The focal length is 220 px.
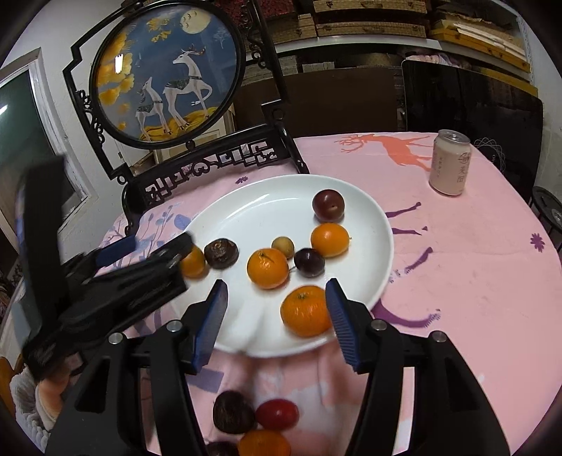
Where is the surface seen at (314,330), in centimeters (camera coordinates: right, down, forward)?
(2.8, 7.7, 15.0)

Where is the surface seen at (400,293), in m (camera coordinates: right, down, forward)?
(0.120, 0.063, 0.180)

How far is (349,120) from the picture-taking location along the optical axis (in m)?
0.906

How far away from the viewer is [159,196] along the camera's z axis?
1.374 ft

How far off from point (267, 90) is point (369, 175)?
0.868 metres

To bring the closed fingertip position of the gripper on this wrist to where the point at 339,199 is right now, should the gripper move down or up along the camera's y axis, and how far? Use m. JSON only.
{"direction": "up", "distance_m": 0.072}

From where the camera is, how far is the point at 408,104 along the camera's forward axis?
0.709 metres

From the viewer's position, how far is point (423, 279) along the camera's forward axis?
18.1 cm

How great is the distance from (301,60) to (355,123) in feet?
1.389

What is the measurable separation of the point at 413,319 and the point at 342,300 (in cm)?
12.1

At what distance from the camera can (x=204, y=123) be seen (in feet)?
1.145

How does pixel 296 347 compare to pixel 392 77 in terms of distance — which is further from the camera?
pixel 392 77

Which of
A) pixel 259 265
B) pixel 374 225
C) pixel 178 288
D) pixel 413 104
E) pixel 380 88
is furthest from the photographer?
pixel 380 88

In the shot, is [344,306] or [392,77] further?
[392,77]

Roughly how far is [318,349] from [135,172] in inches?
58.46

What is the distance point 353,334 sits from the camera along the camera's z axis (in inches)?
2.93

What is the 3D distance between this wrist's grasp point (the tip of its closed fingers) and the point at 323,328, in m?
0.056

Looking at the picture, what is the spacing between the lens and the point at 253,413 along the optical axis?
0.390 ft

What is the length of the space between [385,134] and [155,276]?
526 mm

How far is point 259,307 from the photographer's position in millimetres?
204

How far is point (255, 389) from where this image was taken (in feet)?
0.485

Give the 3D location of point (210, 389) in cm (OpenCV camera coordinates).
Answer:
(-6.2, 14.8, 15.2)

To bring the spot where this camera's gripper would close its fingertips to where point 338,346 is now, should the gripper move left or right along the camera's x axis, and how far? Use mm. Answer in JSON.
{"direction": "right", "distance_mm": 51}

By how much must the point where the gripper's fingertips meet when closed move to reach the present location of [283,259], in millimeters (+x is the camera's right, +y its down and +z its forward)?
(4, -7, 75)

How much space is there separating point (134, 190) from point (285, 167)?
1.086 ft

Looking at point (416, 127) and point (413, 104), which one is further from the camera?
point (416, 127)

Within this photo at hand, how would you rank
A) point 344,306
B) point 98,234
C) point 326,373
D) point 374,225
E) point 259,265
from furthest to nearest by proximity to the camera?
point 98,234 > point 374,225 > point 259,265 > point 326,373 > point 344,306
